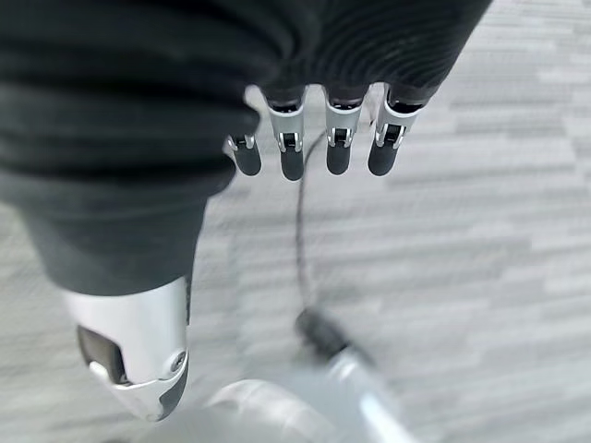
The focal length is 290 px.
viewer distance to pixel x=526, y=179: 71.1 cm
closer: pixel x=550, y=210 or pixel x=407, y=80: Pixel x=407, y=80
distance camera to pixel x=501, y=95: 77.4 cm
distance from camera to pixel x=402, y=77: 8.1 cm
distance between pixel x=402, y=77 and pixel x=501, y=95: 94.5 cm
range to pixel x=119, y=39: 4.0 cm
